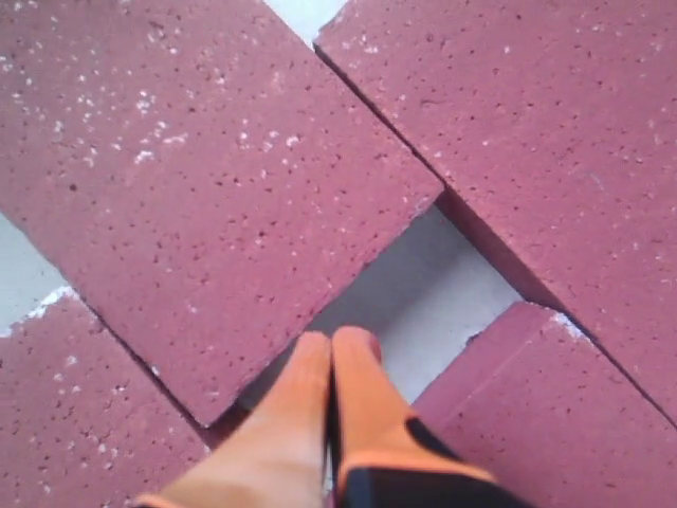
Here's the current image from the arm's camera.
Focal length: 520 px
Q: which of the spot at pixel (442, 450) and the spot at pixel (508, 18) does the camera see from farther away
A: The spot at pixel (508, 18)
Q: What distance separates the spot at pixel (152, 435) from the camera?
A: 18.1 centimeters
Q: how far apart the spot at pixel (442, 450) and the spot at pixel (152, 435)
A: 14.0 centimeters
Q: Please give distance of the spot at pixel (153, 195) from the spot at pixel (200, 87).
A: 4.2 centimeters
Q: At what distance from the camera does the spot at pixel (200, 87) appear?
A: 18.6 centimeters
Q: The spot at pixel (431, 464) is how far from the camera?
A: 6.9 centimeters
